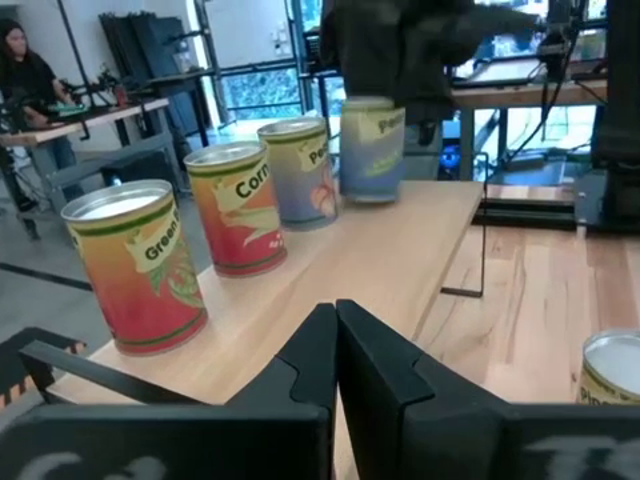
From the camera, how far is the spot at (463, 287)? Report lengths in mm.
565 millimeters, roughly.
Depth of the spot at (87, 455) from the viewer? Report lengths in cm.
Close to 3.5 centimeters.
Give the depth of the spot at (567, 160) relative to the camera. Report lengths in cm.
Estimated at 291.6 centimeters.
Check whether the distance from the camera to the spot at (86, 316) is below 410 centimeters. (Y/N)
Y
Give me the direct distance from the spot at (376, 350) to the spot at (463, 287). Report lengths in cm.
~51.8 centimeters
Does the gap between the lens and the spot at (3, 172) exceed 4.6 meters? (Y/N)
N
